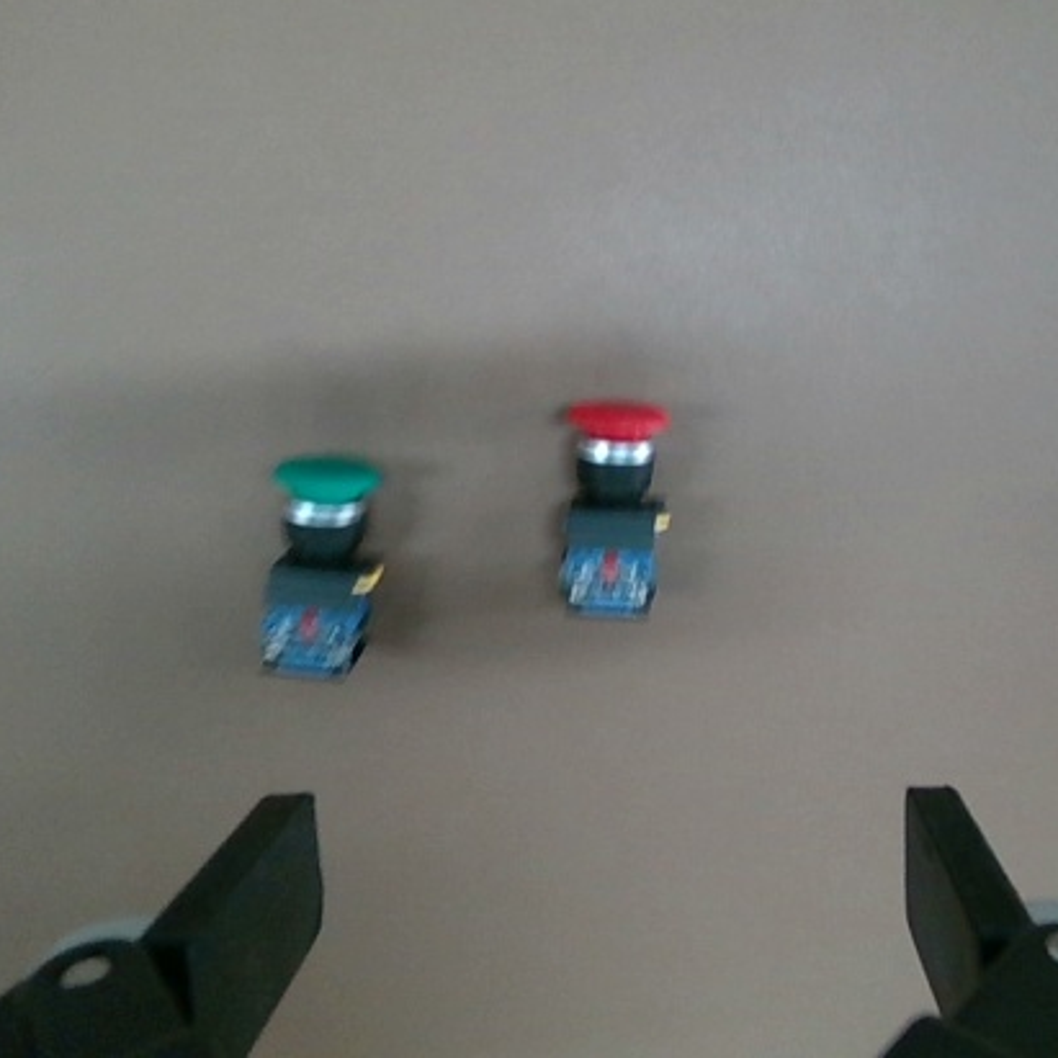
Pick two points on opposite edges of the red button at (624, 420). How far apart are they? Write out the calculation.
Real size ≈ 3.7 cm
Opposite edges: (570, 420), (670, 420)
Apparent size = 670 − 570 = 100 px
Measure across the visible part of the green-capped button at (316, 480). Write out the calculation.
Real size ≈ 3.7 cm
Opposite edges: (276, 480), (382, 480)
Apparent size = 382 − 276 = 106 px
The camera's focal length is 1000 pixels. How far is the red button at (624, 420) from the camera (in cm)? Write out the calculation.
Depth = focal length × real size ÷ apparent size = 1000 × 3.7 ÷ 100 = 37.0 cm
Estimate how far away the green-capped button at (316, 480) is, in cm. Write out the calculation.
Depth = focal length × real size ÷ apparent size = 1000 × 3.7 ÷ 106 = 34.9 cm
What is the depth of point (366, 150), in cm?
37.3
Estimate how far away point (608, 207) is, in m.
0.383
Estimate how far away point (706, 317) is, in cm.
39.1
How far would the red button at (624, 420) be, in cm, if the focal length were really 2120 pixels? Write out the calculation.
Depth = focal length × real size ÷ apparent size = 2120 × 3.7 ÷ 100 = 78.4 cm
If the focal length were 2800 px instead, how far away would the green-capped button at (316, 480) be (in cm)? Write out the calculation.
Depth = focal length × real size ÷ apparent size = 2800 × 3.7 ÷ 106 = 97.7 cm
